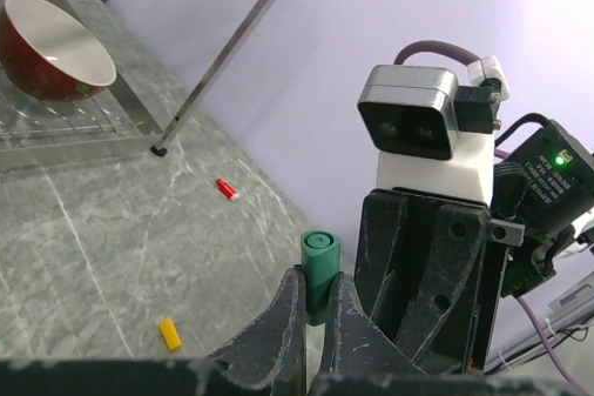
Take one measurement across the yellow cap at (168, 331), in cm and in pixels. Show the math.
True span ≈ 3.4 cm
Endpoints: (163, 318), (176, 350)
Span in the image = sqrt((176 - 163)^2 + (350 - 318)^2) = 35 px
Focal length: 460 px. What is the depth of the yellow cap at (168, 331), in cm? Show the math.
Distance = focal length * true span / span in the image = 460 * 3.4 / 35 = 44.7 cm
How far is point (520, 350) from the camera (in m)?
0.860
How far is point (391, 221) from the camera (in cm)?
21.5
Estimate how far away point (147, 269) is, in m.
0.484
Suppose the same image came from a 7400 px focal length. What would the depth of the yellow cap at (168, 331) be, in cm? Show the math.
Distance = focal length * true span / span in the image = 7400 * 3.4 / 35 = 718.9 cm
